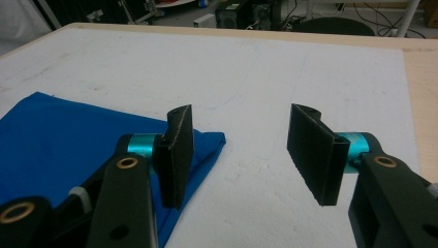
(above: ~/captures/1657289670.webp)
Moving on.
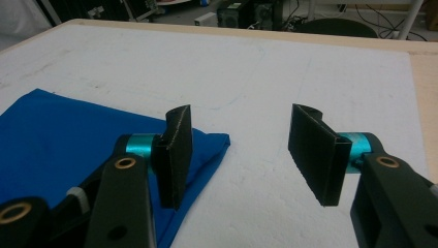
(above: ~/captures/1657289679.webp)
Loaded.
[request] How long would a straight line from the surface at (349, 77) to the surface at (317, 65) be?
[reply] approx. 4.8 centimeters
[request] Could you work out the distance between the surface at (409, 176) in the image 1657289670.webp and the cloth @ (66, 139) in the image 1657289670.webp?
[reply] approx. 32.6 centimeters
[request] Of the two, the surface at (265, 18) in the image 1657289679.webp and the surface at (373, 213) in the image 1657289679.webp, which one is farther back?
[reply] the surface at (265, 18) in the image 1657289679.webp
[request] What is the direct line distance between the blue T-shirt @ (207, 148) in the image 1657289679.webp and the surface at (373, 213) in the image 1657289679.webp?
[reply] approx. 16.9 centimeters
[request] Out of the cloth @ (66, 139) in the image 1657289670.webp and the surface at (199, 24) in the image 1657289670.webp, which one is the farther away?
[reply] the surface at (199, 24) in the image 1657289670.webp
